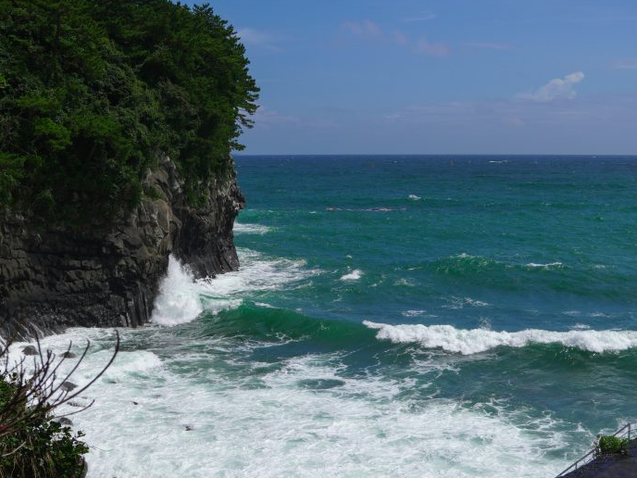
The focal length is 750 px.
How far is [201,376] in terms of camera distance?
21.1 meters

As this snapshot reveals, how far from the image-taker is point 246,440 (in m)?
16.6

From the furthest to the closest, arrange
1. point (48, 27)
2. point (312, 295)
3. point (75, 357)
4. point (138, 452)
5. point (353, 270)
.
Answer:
point (353, 270), point (312, 295), point (48, 27), point (75, 357), point (138, 452)

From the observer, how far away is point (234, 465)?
15.4m

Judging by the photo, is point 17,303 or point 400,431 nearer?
point 400,431

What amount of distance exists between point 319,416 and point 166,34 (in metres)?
19.6

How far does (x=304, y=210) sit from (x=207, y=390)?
50.4 meters

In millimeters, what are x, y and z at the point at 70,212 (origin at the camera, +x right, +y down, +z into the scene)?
(-8116, -863, 24420)

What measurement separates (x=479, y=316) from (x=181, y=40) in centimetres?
1676

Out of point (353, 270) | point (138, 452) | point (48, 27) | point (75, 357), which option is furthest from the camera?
point (353, 270)

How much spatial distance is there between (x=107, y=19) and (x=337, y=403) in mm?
18808

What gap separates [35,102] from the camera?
22771mm

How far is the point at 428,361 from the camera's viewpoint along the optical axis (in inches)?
918

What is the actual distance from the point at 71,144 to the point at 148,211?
3848mm

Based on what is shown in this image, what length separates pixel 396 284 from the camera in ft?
115

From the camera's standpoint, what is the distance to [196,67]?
33.1m

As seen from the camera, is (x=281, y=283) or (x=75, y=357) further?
(x=281, y=283)

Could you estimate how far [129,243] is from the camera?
25.8 m

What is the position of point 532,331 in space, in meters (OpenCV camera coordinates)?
(7.45, 3.20, 25.91)

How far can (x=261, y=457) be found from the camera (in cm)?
1577

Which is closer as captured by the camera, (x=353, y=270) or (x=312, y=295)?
(x=312, y=295)

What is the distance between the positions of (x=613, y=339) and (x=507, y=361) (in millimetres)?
4306

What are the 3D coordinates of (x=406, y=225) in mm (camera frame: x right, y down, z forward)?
(6876, -1041, 58075)
